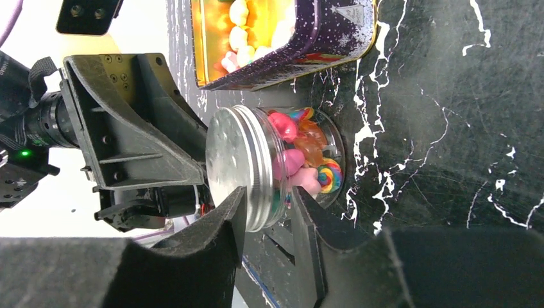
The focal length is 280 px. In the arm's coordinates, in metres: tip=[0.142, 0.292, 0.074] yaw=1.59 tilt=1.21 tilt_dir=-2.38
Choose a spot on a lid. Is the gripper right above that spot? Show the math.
Lid: pixel (238, 160)
Spot straight below the gripper: (354, 180)
Error right in the picture ≈ -0.027 m
Error up in the picture ≈ 0.015 m
Picture right, in the arm's axes = (cos(yaw), sin(yaw)) = (cos(1.59), sin(1.59)) = (-0.019, 1.000)
Picture up, in the arm's axes = (-sin(yaw), cos(yaw)) = (-1.000, -0.019)
Move = error right × picture right + error up × picture up = -0.027 × (-0.019, 1.000) + 0.015 × (-1.000, -0.019) = (-0.014, -0.027) m
New position = tip + move = (0.142, 0.292) + (-0.014, -0.027) = (0.128, 0.265) m
Length of the move = √((-0.014)² + (-0.027)²) = 0.030 m
Lined up (within 0.02 m)? 0.030 ≥ 0.02, so no
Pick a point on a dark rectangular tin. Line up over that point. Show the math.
Dark rectangular tin: pixel (333, 38)
Spot straight below the gripper: (354, 180)
Error right in the picture ≈ 0.014 m (as if seen from straight overhead; perspective puts the point's pixel left of the landing spot)
Error up in the picture ≈ 0.080 m
Picture right, in the arm's axes = (cos(yaw), sin(yaw)) = (cos(1.59), sin(1.59)) = (-0.019, 1.000)
Picture up, in the arm's axes = (-sin(yaw), cos(yaw)) = (-1.000, -0.019)
Move = error right × picture right + error up × picture up = 0.014 × (-0.019, 1.000) + 0.080 × (-1.000, -0.019) = (-0.080, 0.012) m
New position = tip + move = (0.142, 0.292) + (-0.080, 0.012) = (0.062, 0.304) m
Length of the move = √((-0.080)² + 0.012²) = 0.081 m
Lined up before the move (within 0.02 m)? 0.081 ≥ 0.02, so no
